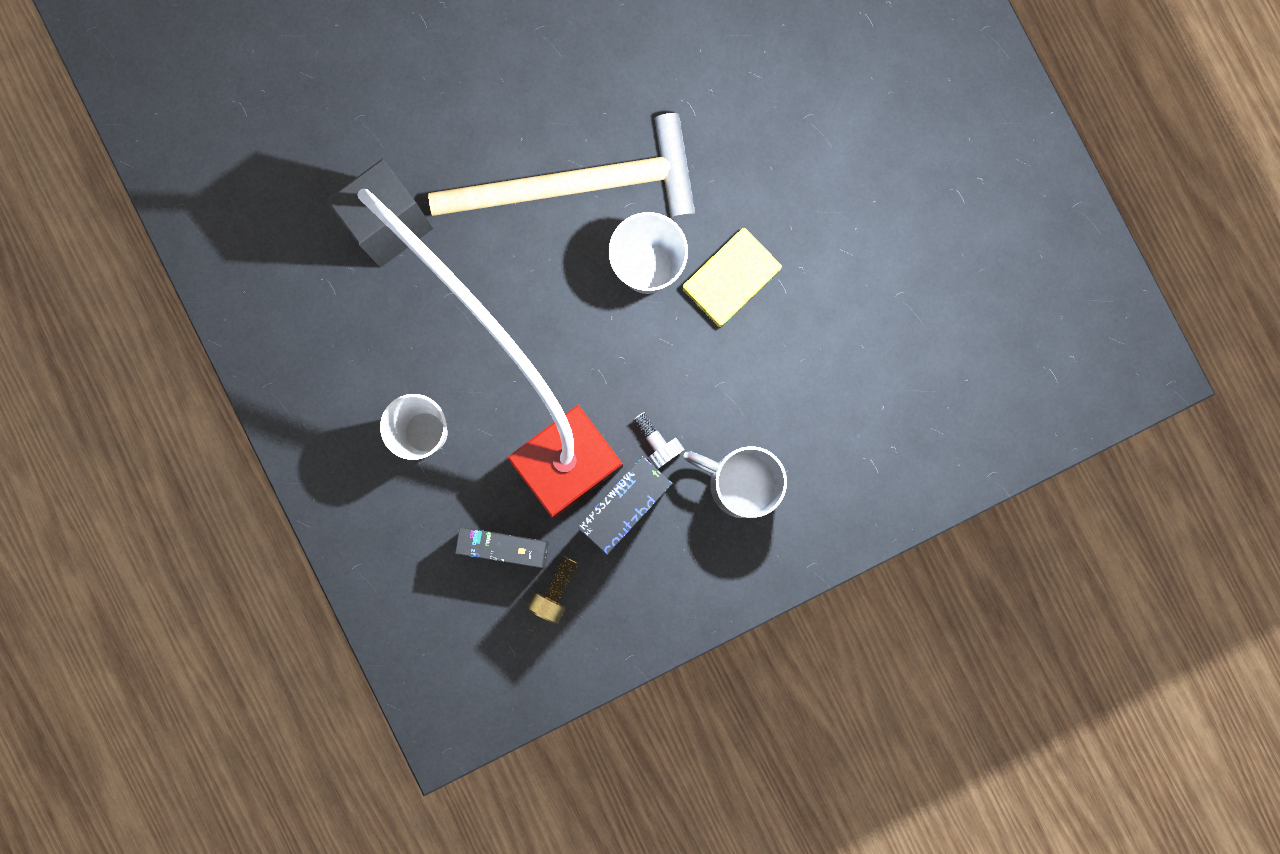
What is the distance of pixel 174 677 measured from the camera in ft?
8.388

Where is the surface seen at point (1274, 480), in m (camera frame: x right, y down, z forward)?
(0.965, 0.081, 2.585)

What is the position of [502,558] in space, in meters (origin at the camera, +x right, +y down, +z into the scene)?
(-0.141, 0.135, 1.748)

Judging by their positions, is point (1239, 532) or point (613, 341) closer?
point (613, 341)

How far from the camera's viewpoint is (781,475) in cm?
173.0

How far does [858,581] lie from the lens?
2.572 m

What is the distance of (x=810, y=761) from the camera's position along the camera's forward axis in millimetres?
2556

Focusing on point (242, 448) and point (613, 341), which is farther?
point (242, 448)

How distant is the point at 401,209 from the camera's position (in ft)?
5.531

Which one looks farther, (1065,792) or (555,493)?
(1065,792)

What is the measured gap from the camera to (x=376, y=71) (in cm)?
184.8

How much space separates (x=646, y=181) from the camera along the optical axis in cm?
182.7

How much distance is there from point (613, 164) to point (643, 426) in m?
0.284

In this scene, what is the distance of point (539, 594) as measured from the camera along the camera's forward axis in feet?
5.898

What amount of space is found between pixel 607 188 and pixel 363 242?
0.942 ft

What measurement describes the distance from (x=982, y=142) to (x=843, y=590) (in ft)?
3.002

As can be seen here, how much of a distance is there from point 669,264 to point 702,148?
5.22 inches
